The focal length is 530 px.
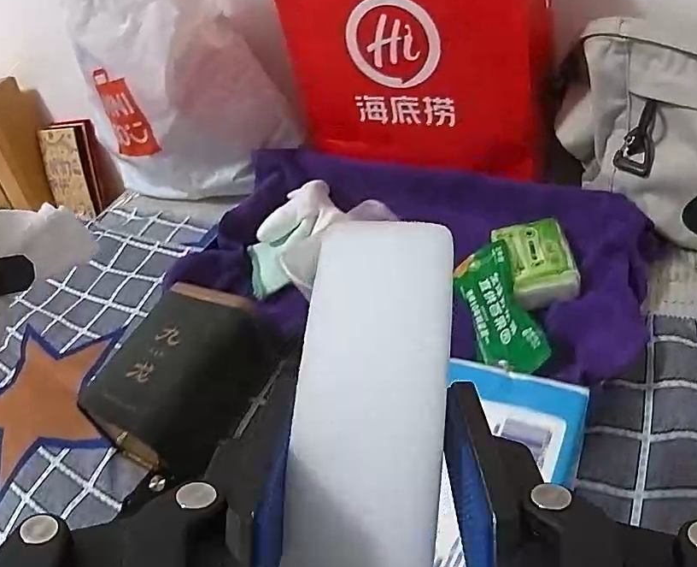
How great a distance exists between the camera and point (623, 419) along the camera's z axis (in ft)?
0.949

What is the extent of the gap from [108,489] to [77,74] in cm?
76.1

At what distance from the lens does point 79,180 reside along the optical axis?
35.18 inches

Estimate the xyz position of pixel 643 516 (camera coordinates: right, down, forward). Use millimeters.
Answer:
(162, 132, 239)

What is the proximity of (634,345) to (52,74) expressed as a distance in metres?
1.000

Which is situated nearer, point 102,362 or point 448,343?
point 448,343

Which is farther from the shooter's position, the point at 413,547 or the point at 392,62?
the point at 392,62

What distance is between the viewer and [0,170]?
91.0 centimetres

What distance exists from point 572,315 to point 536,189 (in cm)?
13.9

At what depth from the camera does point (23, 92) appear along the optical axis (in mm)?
866

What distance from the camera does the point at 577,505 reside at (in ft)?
0.236

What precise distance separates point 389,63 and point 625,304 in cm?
27.4

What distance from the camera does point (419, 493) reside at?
0.088m

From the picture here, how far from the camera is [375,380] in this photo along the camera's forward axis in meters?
0.097

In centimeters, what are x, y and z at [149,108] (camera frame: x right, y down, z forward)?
(-19.5, -16.8, 46.5)

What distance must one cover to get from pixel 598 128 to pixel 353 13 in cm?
22.8

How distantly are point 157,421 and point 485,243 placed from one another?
0.934ft

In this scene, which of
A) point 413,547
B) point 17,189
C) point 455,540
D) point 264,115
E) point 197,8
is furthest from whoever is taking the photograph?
point 17,189

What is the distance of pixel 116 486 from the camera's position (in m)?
0.324

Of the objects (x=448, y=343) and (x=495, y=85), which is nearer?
(x=448, y=343)

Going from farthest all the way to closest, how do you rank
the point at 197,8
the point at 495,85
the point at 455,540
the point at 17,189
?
the point at 17,189
the point at 197,8
the point at 495,85
the point at 455,540

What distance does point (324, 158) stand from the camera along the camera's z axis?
1.697ft

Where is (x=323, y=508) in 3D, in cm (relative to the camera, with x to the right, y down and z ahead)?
(-0.5, 4.1, 8.9)
